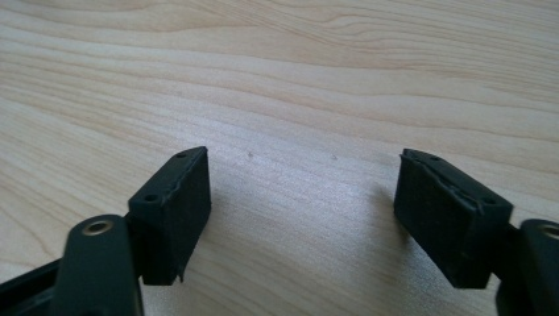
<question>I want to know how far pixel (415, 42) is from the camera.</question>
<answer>around 5.7 inches</answer>
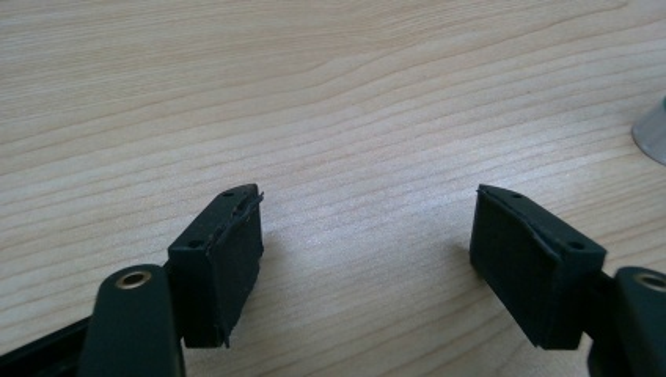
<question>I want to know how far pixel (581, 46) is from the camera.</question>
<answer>around 6.1 inches</answer>
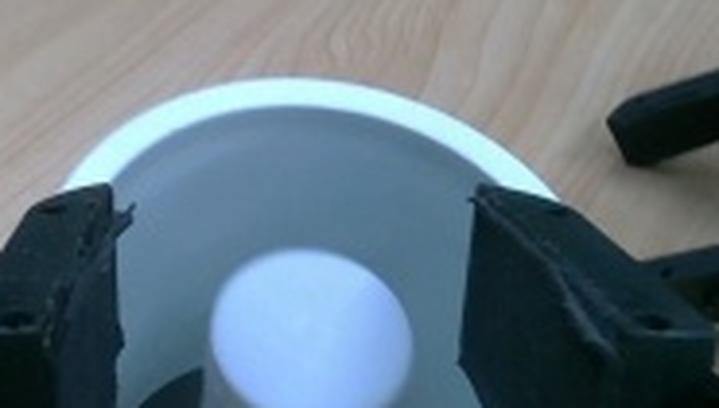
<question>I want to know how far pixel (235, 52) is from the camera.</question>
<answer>around 11.9 inches</answer>
